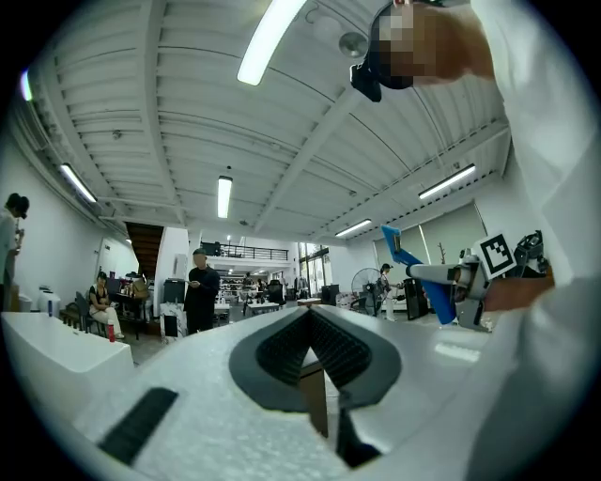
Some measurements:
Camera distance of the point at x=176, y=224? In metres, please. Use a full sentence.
From where the picture was taken, the point at x=176, y=224 is about 2.93m away.
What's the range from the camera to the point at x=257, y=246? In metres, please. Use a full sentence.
The distance between the lens and the point at x=257, y=246 is 5.80m.
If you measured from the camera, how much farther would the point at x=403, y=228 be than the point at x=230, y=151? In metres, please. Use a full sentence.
The depth of the point at x=403, y=228 minus the depth of the point at x=230, y=151 comes out to 2.31m.
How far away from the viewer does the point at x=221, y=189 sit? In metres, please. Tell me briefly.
The point at x=221, y=189 lies at roughly 1.84m from the camera.
